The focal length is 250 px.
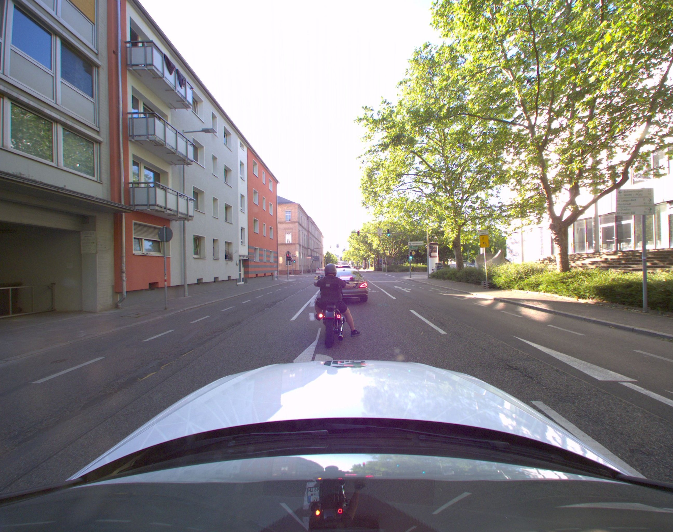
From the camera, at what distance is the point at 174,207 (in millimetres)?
11098

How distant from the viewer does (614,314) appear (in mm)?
7091

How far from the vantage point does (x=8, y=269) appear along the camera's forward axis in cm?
912

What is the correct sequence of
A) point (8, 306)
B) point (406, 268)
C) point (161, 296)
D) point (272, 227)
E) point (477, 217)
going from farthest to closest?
point (406, 268) → point (272, 227) → point (477, 217) → point (161, 296) → point (8, 306)

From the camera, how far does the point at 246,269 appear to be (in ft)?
73.2

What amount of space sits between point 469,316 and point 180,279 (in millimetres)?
13346

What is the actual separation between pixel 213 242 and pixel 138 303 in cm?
671

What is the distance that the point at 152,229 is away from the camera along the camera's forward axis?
38.0ft

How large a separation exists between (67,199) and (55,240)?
120 inches

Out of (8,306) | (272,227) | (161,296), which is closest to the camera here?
(8,306)

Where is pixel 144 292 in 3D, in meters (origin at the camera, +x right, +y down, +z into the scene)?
(-8.53, 1.22, 10.92)

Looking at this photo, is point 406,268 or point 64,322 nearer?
point 64,322

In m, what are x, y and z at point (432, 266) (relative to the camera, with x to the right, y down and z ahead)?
(11.55, 0.19, 31.88)

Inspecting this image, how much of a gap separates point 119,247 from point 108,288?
1.54 m

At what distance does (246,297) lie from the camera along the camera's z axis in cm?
1368

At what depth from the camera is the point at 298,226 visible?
49863mm

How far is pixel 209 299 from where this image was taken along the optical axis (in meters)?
12.5

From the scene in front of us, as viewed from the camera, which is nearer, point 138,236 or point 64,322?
point 64,322

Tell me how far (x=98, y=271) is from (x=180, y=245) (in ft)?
14.3

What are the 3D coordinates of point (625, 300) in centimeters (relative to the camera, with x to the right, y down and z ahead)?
(899, 113, 795)

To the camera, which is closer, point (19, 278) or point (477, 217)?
point (19, 278)

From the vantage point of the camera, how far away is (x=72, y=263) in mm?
9048

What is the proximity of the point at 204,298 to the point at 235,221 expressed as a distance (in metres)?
8.49
